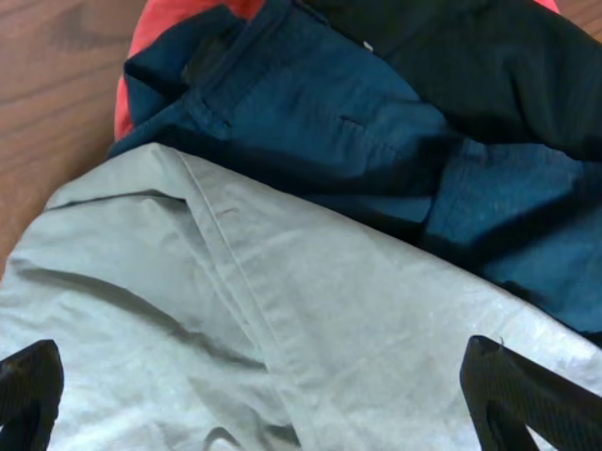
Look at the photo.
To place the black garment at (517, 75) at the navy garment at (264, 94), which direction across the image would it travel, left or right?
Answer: left
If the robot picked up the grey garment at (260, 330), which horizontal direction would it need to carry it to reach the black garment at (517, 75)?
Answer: right
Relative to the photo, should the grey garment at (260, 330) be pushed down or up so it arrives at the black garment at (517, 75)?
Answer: up
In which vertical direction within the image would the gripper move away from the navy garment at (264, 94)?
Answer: down
